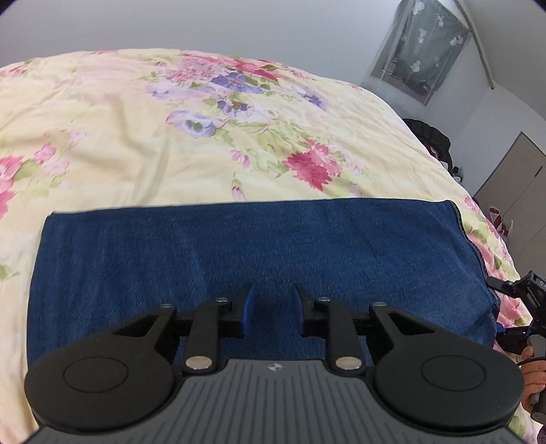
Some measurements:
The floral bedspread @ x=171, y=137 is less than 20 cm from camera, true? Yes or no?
No.

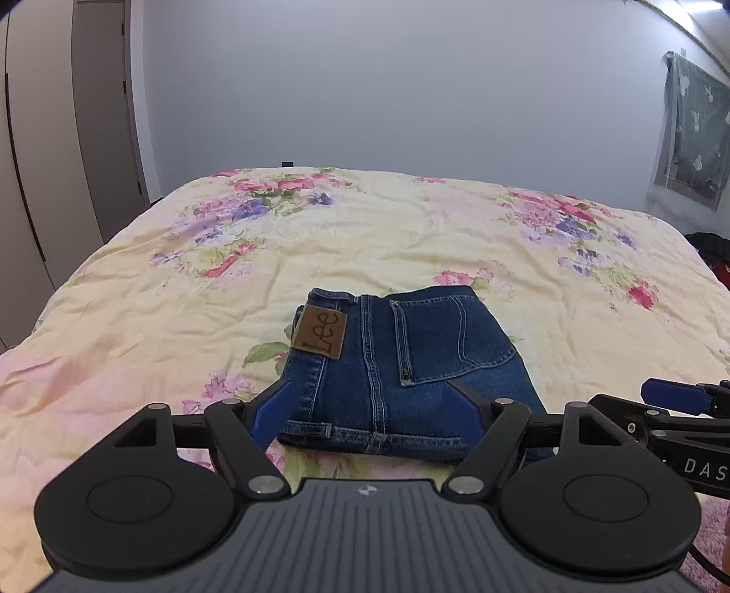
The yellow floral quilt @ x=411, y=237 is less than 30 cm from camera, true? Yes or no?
No.

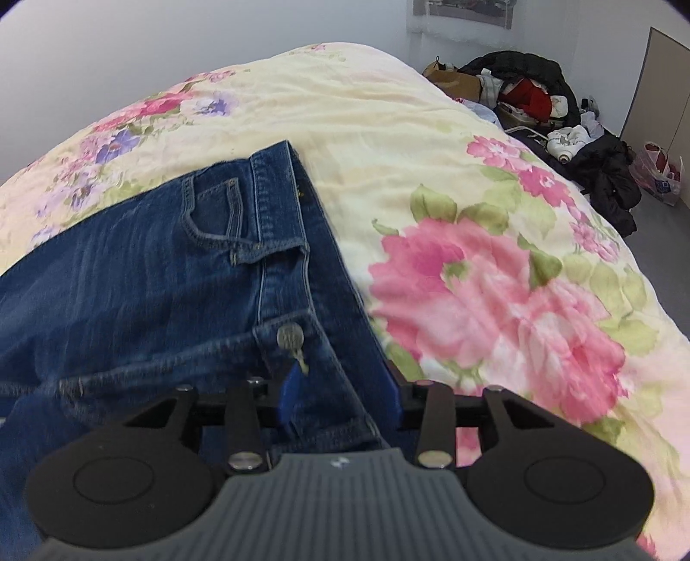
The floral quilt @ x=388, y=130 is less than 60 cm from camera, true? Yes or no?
Yes.

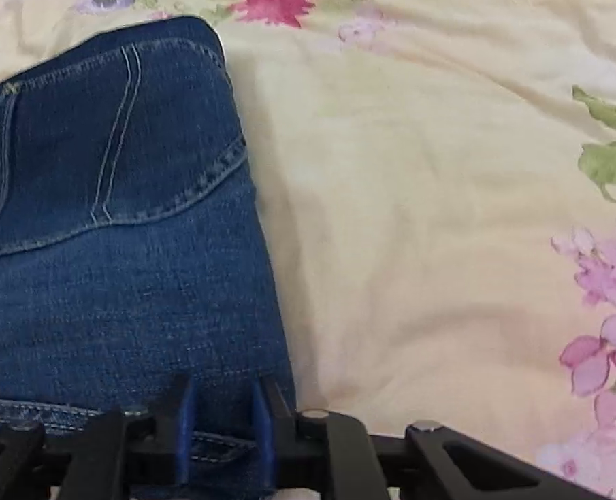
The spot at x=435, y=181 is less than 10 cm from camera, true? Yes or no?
No.

